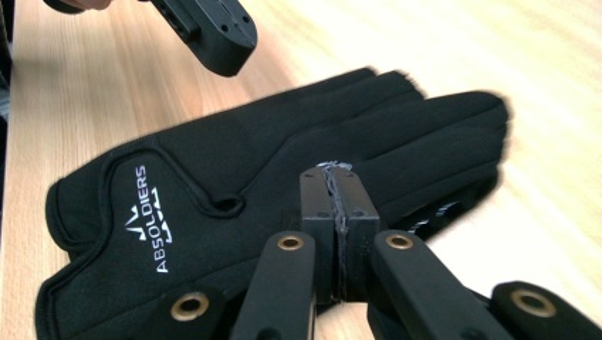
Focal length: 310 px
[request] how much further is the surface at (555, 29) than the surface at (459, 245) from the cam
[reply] 2.9 inches
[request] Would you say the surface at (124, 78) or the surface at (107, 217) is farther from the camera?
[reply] The surface at (124, 78)
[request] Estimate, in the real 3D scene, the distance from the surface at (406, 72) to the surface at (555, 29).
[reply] 4.5 inches
